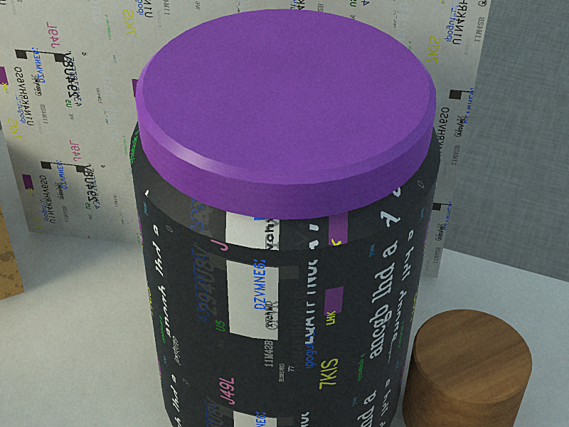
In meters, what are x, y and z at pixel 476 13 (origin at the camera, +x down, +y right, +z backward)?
(-0.064, 0.061, -0.275)

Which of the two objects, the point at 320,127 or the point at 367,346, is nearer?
the point at 320,127

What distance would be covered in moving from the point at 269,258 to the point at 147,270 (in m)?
0.055

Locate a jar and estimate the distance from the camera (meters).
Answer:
(283, 217), 0.206 meters

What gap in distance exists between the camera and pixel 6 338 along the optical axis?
33.2cm

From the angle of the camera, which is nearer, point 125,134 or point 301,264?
point 301,264

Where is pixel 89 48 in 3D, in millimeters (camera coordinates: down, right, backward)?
(-58, -69, -306)

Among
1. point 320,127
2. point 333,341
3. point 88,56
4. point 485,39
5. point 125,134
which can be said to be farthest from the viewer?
point 485,39

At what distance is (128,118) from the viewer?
1.065 feet

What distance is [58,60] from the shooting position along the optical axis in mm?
311

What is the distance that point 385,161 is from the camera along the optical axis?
0.674ft

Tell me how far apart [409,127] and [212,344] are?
0.268ft

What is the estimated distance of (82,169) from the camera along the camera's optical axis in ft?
1.133

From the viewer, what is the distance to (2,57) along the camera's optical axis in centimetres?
31.4

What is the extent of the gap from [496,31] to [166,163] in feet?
1.126

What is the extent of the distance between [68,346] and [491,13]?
1.082ft

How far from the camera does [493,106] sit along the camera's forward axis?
45.0 centimetres

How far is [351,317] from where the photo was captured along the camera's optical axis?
0.232 m
